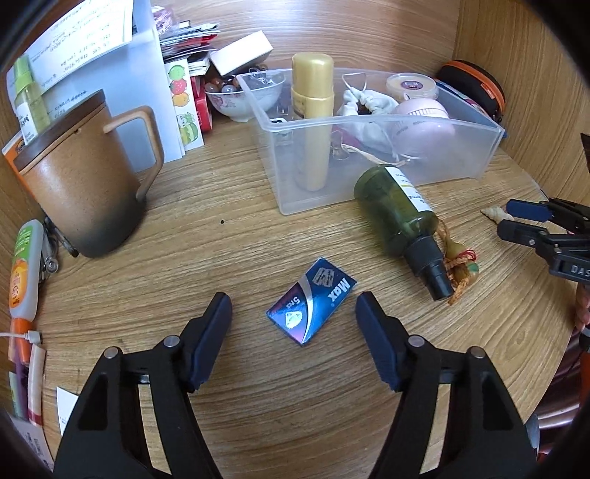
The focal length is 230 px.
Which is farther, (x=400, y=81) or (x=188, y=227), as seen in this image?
(x=400, y=81)

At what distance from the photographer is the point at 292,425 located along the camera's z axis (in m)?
0.08

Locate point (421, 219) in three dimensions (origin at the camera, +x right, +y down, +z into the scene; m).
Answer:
(0.071, -0.011, 0.113)

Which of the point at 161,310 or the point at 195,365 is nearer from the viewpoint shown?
the point at 195,365

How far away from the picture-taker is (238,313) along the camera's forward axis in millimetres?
121

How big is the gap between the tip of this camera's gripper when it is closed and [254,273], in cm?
2.9

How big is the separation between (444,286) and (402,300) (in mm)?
30

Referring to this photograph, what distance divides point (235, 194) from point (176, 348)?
5.39 inches

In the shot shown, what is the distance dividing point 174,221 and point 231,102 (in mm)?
159

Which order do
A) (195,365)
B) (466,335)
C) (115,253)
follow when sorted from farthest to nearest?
1. (115,253)
2. (466,335)
3. (195,365)

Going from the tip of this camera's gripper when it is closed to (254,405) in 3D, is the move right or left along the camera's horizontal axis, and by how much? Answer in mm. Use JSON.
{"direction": "left", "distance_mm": 20}

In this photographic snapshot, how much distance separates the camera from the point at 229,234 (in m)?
0.15

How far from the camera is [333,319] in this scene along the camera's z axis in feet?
0.39

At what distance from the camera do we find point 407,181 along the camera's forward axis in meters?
0.13

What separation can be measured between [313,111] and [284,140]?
0.102 ft

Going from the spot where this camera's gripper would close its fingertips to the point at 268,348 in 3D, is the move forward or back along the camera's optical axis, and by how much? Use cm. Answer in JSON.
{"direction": "back", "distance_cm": 2.2}

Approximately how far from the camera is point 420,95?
0.619ft

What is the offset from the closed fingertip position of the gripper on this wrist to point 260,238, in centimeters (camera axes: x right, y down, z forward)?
(-2.3, -3.5, 2.3)

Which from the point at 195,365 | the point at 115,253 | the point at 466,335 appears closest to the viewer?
the point at 195,365

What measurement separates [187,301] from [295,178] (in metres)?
0.10

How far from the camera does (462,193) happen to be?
18.9cm

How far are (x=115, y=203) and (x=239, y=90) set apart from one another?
18.4cm

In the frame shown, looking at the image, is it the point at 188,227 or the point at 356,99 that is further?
the point at 356,99

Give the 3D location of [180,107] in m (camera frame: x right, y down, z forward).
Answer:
(-0.120, -0.138, 0.186)

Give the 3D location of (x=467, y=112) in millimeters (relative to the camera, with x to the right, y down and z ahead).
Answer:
(208, -152, 181)

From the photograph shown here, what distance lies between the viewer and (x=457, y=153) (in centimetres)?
16.1

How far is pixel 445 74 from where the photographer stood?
0.29m
